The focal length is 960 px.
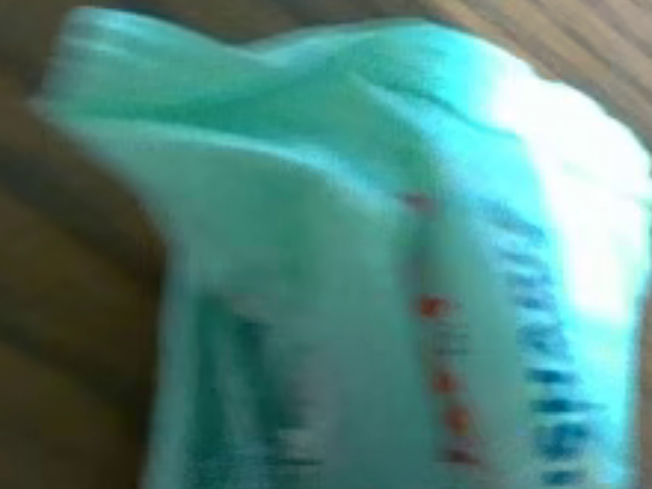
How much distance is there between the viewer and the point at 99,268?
107 millimetres

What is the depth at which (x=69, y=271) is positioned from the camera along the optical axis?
0.10 m

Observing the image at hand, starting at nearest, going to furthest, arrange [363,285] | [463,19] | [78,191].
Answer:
[363,285]
[78,191]
[463,19]

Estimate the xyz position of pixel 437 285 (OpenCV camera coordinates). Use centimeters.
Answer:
(0.9, 0.3, 7.8)

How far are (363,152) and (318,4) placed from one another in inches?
2.09

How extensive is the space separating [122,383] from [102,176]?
23 mm

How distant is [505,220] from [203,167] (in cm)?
2.6

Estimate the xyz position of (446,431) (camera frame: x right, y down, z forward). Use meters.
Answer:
(0.010, 0.015, 0.079)

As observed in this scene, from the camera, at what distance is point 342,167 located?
0.261 ft

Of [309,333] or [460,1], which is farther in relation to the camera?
[460,1]

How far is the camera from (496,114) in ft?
0.29

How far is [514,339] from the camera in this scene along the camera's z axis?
7.9cm

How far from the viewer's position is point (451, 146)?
3.21 inches

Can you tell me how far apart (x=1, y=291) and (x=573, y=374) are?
0.194 ft

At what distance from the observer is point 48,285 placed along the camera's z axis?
104mm

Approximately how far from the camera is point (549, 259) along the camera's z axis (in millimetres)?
84

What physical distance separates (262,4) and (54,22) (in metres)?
0.03

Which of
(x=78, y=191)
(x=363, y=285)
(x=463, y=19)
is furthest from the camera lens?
(x=463, y=19)

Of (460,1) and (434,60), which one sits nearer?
(434,60)

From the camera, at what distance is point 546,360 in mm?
81

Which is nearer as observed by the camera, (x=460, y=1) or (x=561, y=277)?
(x=561, y=277)

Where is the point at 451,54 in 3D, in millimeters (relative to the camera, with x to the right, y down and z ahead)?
(12, -18, 91)
